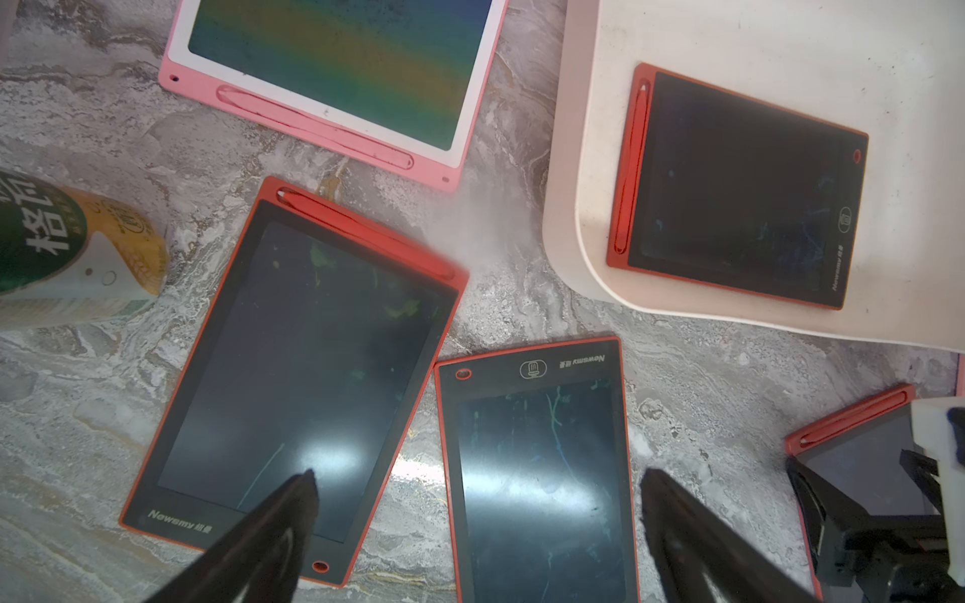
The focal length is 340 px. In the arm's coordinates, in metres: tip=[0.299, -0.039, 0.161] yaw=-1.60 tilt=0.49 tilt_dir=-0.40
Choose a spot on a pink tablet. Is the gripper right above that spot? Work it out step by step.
Pink tablet: at (363, 76)
Where the gripper would land: (440, 369)
Error right in the image ≈ -0.049 m
Error up in the image ≈ 0.185 m
Image right, in the arm's axes = (cos(yaw), sin(yaw)) = (cos(-1.60), sin(-1.60)) = (-0.029, -1.000)
Image up, in the arm's axes = (-sin(yaw), cos(yaw)) = (1.000, -0.029)
Move = error right × image right + error up × image up = -0.049 × (-0.029, -1.000) + 0.185 × (1.000, -0.029) = (0.186, 0.044) m
New position = tip + move = (0.299, -0.039) + (0.186, 0.044) = (0.485, 0.005) m
Length of the move = √(0.186² + 0.044²) = 0.191 m
Lined up (within 0.02 m)? 0.191 ≥ 0.02, so no
